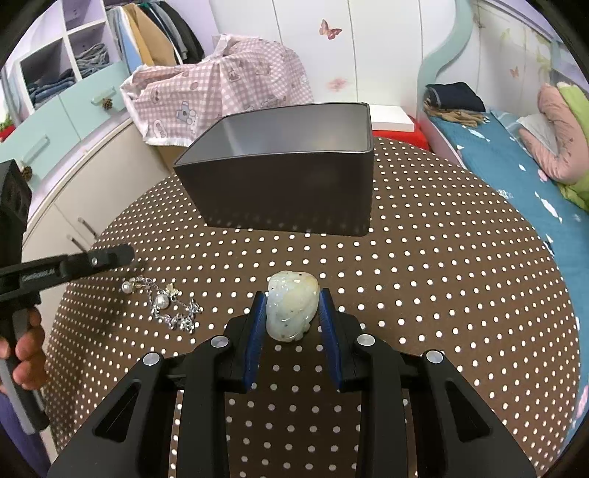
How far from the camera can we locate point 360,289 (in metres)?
0.136

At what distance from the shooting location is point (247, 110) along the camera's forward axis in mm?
650

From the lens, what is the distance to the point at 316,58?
0.970m

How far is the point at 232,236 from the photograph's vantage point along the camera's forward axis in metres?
0.186

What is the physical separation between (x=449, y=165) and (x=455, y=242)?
11.5cm

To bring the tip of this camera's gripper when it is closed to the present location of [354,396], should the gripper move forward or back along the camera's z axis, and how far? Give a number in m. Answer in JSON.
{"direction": "back", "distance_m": 0.032}

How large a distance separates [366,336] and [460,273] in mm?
101

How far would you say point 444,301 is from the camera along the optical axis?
11.7cm

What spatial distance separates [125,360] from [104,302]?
0.078 meters

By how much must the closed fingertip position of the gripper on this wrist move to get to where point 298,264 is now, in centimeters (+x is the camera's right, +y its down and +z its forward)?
(0.5, -2.3, 2.8)

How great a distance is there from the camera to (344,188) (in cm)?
13.1

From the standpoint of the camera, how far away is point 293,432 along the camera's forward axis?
0.090 meters

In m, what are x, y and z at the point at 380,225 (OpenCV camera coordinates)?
(0.069, -0.014, 0.163)

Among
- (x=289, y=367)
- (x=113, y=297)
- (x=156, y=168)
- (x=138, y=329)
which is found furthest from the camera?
(x=156, y=168)

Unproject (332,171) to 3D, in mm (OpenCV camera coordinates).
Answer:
(24, -41, 123)

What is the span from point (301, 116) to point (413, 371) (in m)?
0.206

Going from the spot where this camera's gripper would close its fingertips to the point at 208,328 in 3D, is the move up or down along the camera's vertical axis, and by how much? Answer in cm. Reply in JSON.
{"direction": "down", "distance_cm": 1.9}

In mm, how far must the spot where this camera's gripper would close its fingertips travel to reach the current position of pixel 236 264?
60

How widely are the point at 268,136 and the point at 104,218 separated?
2.464 feet

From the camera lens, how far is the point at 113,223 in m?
0.256

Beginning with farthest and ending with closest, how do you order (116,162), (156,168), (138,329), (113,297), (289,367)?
(156,168)
(116,162)
(113,297)
(138,329)
(289,367)

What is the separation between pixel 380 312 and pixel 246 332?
0.266 feet

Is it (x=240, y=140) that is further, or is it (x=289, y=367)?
(x=240, y=140)

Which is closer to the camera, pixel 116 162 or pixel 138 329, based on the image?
pixel 138 329

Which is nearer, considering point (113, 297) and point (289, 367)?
point (289, 367)

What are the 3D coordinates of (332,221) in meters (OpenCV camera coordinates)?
(0.029, -0.016, 0.156)

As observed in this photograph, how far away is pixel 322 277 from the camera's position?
0.483 feet
